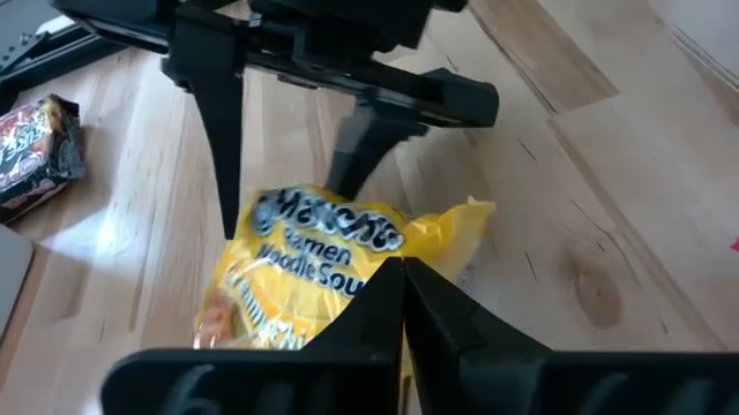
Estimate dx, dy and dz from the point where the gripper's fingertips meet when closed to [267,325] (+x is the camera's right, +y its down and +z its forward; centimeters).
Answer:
(-5.0, 2.5, 3.4)

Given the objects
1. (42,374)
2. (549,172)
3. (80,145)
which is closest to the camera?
(549,172)

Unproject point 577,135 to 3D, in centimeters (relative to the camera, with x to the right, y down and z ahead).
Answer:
(11.3, -4.1, 20.4)

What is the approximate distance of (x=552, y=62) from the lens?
23.7 cm

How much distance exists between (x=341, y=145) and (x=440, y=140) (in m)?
0.069

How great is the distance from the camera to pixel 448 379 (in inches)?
2.56

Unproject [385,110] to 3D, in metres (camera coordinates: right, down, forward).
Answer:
(0.006, -0.044, 0.165)

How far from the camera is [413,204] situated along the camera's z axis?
8.27 inches

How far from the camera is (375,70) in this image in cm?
16.7

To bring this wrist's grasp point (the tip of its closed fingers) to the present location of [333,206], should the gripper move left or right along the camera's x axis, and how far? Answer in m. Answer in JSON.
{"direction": "left", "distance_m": 0.025}

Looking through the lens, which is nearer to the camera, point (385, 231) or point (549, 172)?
point (385, 231)

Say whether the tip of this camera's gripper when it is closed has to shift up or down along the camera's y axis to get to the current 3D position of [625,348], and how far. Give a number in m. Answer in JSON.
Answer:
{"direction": "down", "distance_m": 0.036}

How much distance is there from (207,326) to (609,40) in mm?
281

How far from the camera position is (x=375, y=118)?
0.163m

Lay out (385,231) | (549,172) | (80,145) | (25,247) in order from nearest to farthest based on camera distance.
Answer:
(385,231), (549,172), (25,247), (80,145)

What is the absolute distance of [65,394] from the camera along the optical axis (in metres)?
0.209

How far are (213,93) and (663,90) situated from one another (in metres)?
0.230

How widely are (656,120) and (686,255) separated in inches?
3.05

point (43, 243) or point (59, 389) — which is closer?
point (59, 389)

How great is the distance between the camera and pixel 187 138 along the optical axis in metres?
0.305

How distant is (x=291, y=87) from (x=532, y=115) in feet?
0.608

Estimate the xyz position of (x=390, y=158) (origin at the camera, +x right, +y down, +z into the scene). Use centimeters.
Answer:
(1.2, -3.2, 23.2)

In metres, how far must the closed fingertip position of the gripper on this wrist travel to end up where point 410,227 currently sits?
0.026

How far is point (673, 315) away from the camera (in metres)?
0.148

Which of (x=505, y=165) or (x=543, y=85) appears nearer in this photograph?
(x=505, y=165)

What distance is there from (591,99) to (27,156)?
41.8 cm

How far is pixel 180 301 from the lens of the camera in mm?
221
